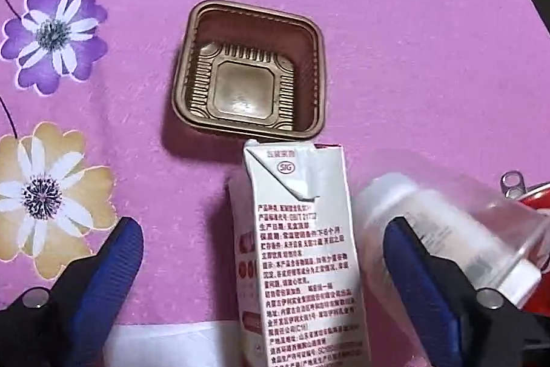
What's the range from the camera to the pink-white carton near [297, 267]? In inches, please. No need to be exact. 5 in.
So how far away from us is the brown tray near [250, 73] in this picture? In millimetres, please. 197 mm.
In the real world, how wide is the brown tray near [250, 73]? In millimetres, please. 71 mm.
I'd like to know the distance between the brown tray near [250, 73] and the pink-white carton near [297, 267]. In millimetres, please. 110 mm.
